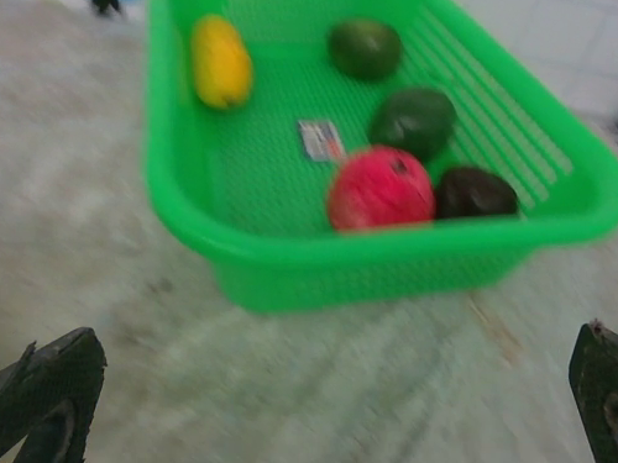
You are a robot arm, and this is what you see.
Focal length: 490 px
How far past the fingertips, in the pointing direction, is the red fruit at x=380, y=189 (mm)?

About 179mm

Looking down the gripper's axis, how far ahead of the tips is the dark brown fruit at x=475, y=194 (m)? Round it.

About 0.20m

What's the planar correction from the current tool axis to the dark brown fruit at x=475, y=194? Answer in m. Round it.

Right 0.09m, then down 0.07m

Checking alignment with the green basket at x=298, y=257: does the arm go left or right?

Left

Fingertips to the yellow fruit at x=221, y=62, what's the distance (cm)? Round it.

About 32cm

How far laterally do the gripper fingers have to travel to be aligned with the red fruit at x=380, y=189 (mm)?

Right 26mm

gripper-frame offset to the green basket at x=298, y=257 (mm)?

Left 15mm, then down 39mm, then forward 87mm

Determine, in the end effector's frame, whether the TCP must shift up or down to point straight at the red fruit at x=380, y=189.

Down

